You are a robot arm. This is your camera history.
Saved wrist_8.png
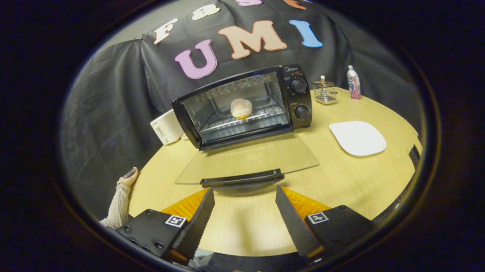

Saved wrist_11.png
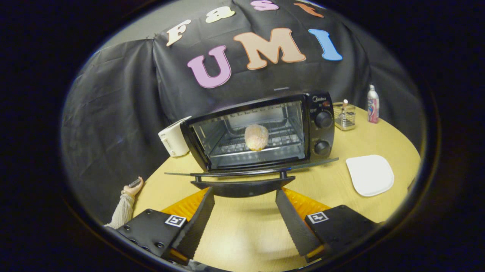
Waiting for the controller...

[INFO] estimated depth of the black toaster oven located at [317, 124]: 21.6 cm.
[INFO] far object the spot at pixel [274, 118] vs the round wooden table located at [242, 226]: The spot at pixel [274, 118].
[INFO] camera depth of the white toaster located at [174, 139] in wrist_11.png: 51.7 cm.
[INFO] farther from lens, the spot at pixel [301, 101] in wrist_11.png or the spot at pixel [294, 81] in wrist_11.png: The spot at pixel [294, 81] in wrist_11.png.
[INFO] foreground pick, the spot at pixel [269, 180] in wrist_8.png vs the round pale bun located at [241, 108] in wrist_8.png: The spot at pixel [269, 180] in wrist_8.png.
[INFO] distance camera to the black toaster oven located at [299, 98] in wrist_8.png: 25.8 cm.
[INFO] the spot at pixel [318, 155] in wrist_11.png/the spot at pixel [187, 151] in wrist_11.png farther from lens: The spot at pixel [187, 151] in wrist_11.png.
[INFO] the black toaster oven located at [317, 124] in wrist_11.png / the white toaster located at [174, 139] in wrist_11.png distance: 56.4 cm.
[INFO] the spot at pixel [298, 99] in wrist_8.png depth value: 26.0 cm.
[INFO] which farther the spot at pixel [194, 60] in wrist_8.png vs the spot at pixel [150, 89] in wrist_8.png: The spot at pixel [150, 89] in wrist_8.png.
